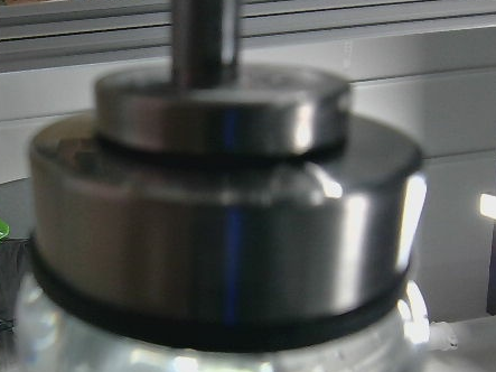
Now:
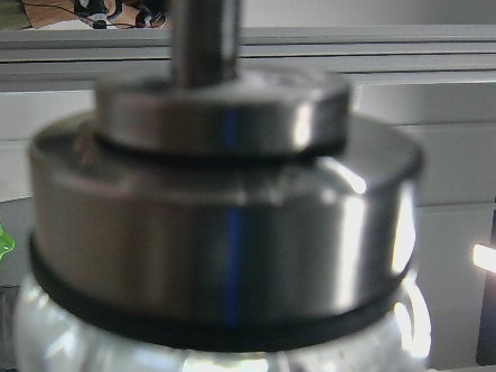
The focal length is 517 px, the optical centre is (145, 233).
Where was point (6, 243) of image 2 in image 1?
[0, 229]
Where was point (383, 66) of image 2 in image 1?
[376, 18]
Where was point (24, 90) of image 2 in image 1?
out of view
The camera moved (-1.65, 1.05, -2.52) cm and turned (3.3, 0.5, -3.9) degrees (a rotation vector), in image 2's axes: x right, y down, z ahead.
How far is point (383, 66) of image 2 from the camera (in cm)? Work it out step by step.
Match in image 1: (376, 18)
Lens distortion: small
Corrected for the turn = (376, 18) rotated by (-3.3, -0.5, 3.9) degrees = (379, 68)
Parallax in x = 379 - 383 = -4 px, too small to triangulate
Estimated depth: about 57.3 cm
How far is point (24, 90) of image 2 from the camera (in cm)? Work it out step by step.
Match in image 1: out of view, so can't triangulate
Estimated depth: about 53.1 cm
